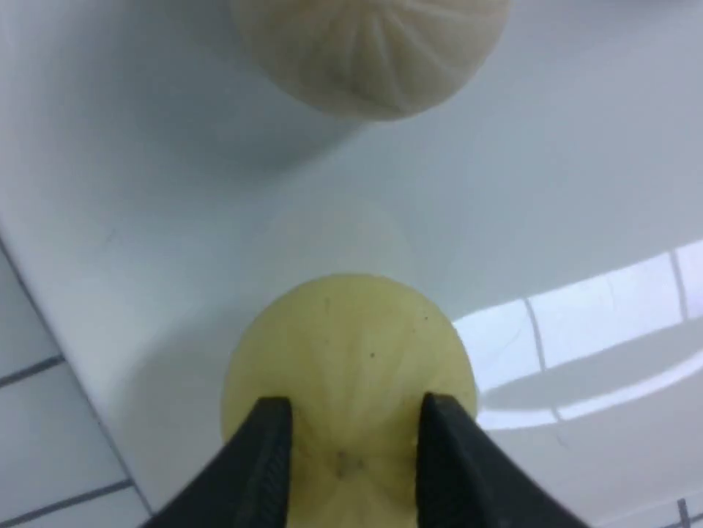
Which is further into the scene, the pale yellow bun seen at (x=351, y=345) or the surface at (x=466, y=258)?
The surface at (x=466, y=258)
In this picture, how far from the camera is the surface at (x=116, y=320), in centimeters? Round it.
Roughly 16 centimeters
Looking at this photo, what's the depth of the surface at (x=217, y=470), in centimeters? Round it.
Roughly 9 centimeters
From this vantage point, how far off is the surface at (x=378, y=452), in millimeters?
Roughly 108 millimeters
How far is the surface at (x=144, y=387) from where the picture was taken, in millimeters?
Roughly 162 millimeters
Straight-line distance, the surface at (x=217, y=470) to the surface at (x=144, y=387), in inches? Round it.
Roughly 3 inches
